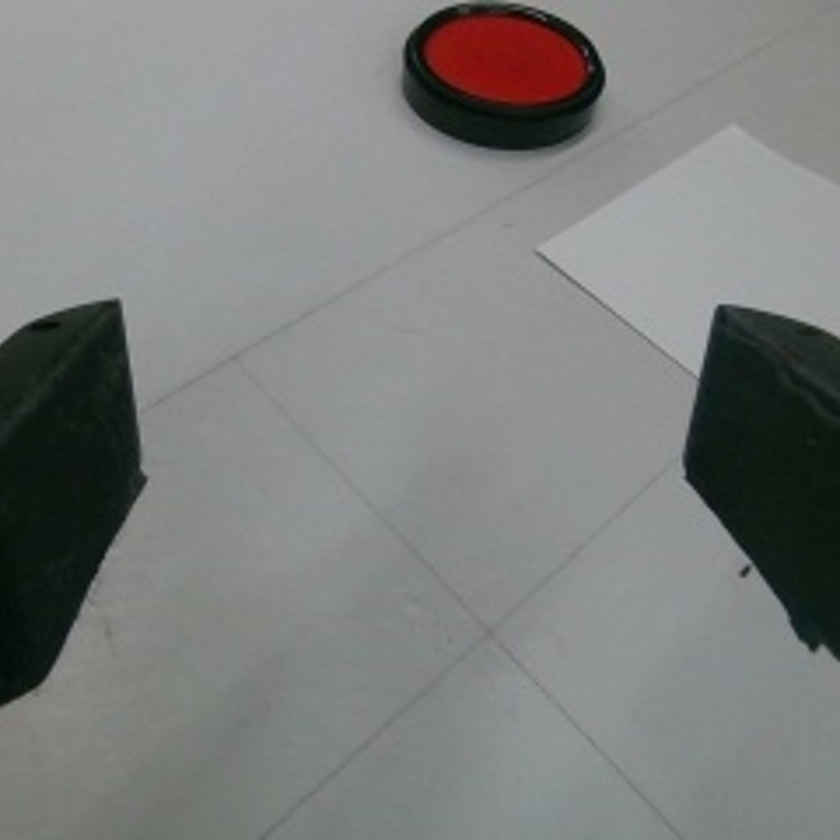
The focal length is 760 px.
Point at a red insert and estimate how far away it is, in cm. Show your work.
Position in the image: (502, 57)
Opposite edges: (425, 59), (582, 59)
Size in the image = 582 - 425 = 157 px
Actual size ≈ 5.5 cm
Depth = focal length · actual size / size in the image = 760 · 5.5 / 157 = 26.6 cm
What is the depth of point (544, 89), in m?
0.25
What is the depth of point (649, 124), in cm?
26.1
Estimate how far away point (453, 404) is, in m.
0.19
